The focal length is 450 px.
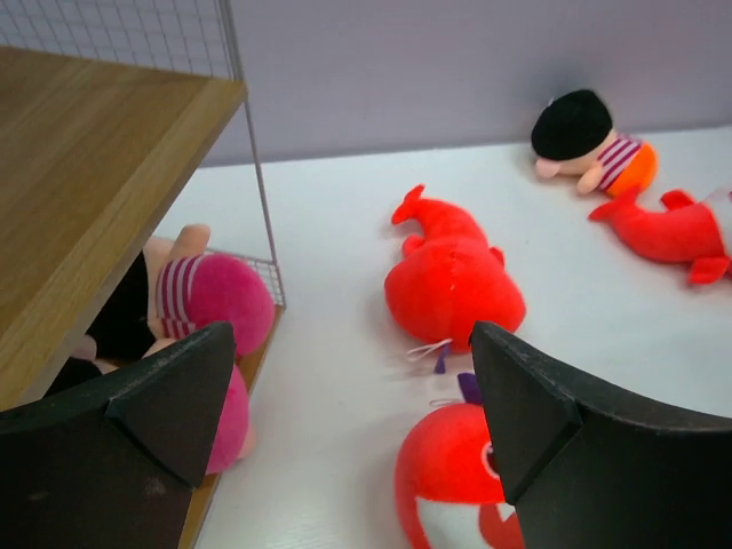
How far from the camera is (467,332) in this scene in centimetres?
39.5

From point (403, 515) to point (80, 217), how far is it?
0.875ft

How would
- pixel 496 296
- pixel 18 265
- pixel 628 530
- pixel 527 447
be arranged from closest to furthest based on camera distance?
pixel 628 530 → pixel 527 447 → pixel 18 265 → pixel 496 296

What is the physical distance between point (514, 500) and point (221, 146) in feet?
1.920

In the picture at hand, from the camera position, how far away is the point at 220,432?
12.31 inches

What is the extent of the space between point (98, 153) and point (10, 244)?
63 millimetres

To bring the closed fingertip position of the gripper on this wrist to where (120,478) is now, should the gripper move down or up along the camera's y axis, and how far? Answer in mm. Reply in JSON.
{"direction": "down", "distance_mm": 21}

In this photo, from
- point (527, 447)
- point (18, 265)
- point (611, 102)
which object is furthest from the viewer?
point (611, 102)

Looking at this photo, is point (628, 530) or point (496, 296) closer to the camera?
point (628, 530)

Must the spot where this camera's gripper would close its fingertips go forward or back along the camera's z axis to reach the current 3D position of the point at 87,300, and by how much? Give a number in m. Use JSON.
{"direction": "forward", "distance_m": 0.023}

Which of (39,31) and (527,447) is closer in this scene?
(527,447)

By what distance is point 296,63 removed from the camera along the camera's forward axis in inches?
20.70

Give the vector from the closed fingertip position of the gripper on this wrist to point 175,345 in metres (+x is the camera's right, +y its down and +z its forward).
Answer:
(-0.046, 0.001, -0.030)

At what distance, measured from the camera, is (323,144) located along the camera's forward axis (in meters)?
0.623

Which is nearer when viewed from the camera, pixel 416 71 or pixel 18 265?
pixel 18 265

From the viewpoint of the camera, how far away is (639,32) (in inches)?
22.65

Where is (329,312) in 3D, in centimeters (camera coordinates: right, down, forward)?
(-4.1, 3.3, 47.2)

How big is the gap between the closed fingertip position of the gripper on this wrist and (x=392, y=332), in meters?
0.316

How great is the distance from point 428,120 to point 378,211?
16.2cm

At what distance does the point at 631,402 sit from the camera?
80 mm

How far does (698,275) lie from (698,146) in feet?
1.036

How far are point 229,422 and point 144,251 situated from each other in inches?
6.43

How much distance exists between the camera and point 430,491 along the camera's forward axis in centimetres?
28.1

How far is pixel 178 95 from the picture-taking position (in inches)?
10.11

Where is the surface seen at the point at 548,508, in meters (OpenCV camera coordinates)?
(0.036, 0.046, 0.090)

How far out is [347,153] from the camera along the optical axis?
25.27 inches

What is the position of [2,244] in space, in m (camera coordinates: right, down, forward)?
(-0.154, -0.015, 0.186)
